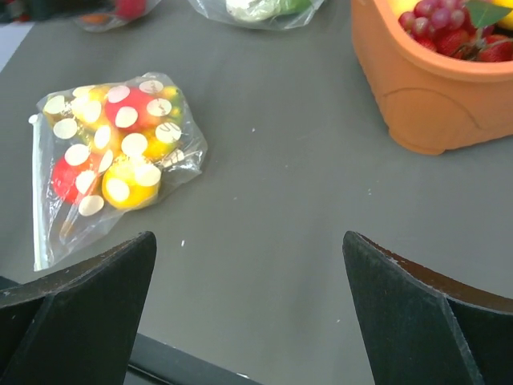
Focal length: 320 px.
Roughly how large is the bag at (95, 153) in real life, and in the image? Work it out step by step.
Real size ~ 23.7 cm
Opposite edges: (33, 190), (185, 101)
Size in pixels = sqrt((185 - 33)**2 + (190 - 101)**2) = 176 px
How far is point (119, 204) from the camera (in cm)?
37.5
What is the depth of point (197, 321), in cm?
36.8
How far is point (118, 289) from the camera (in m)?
0.11
